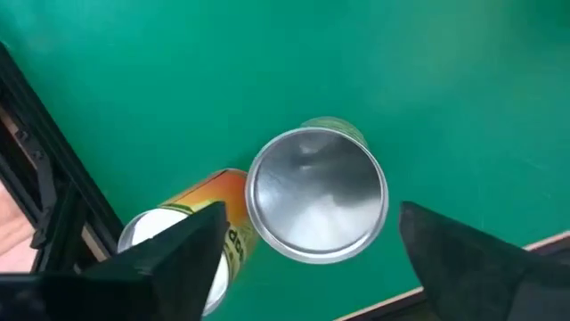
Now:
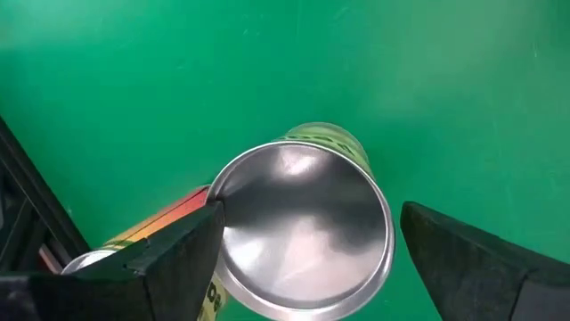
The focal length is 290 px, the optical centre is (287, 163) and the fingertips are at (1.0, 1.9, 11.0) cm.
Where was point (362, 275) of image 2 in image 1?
[364, 226]
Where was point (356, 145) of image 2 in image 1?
[360, 135]
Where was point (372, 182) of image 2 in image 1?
[373, 158]
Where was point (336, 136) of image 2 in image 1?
[345, 127]
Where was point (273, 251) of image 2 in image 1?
[296, 212]
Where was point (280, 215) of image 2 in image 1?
[301, 184]
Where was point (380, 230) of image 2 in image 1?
[377, 190]
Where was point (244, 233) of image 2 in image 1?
[274, 197]
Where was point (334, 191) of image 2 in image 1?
[344, 165]
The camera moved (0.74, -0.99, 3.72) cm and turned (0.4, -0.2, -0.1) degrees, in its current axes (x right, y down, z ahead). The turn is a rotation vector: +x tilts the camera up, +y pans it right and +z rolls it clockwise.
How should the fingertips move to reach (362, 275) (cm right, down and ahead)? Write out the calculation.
In image 1: (364, 226)
Lens distortion: small
Without the rotation = (364, 226) rotated by (-0.4, 0.2, 0.1) degrees = (365, 228)
Shift in y = 228 − 275 = -47 px
Pixels from centre = 228 − 163 = 65 px
Depth = (focal length × move down − pixels from centre × move ahead) / shift = (290 × (-0.99) − 65 × 3.72) / (-47) = (-287.1 − 241.8) / (-47) = -528.9 / (-47) = 11.3 cm
Right of the camera = (x − centre x) × depth / focal length = (362 − 287) × 11.3 / 290 = 2.9 cm
Down from the camera = (y − centre y) × depth / focal length = (275 − 163) × 11.3 / 290 = 4.4 cm
Offset = (right, down, depth) − fingertips = (2.9, 4.4, 11.3) − (1.0, 1.9, 11.0) = (1.9, 2.5, 0.3) cm
Between the fingers? no
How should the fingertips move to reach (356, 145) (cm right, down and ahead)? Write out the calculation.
In image 1: (360, 135)
Lens distortion: small
Without the rotation = (360, 135) rotated by (-0.4, 0.2, 0.1) degrees = (361, 137)
Shift in y = 137 − 145 = -8 px, too small to triangulate
Depth ≈ 15.8 cm
Right of the camera = (x − centre x) × depth / focal length = (356 − 287) × 15.8 / 290 = 3.8 cm
Down from the camera = (y − centre y) × depth / focal length = (145 − 163) × 15.8 / 290 = -1.0 cm
Offset = (right, down, depth) − fingertips = (3.8, -1.0, 15.8) − (1.0, 1.9, 11.0) = (2.8, -2.9, 4.8) cm
Between the fingers? no
